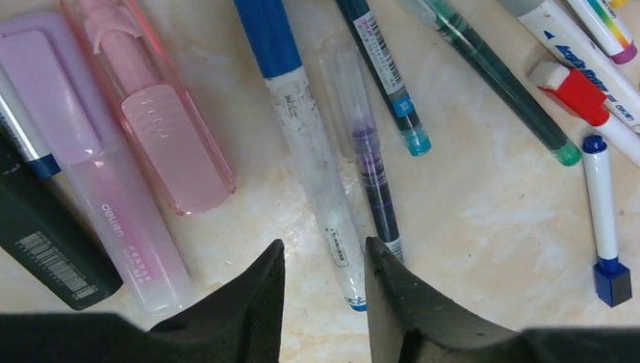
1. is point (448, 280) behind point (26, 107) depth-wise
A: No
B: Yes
B: Yes
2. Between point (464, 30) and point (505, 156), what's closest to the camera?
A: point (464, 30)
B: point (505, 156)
A: point (464, 30)
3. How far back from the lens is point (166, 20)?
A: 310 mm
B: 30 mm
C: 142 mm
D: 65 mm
C: 142 mm
